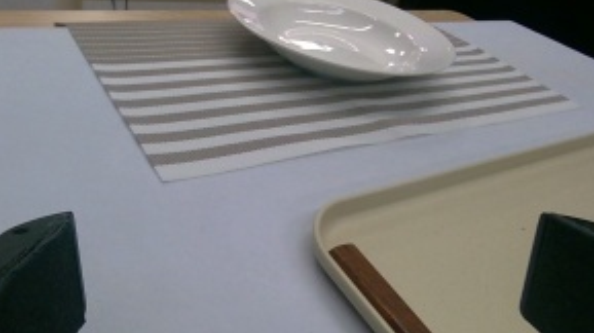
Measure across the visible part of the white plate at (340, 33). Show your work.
Real size ≈ 20.0 cm
Opposite edges: (228, 6), (452, 62)
Size in the image = √((452 − 228)² + (62 − 6)²) = 231 px
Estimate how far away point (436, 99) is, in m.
0.41
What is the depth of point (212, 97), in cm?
33.2
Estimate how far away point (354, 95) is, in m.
0.38
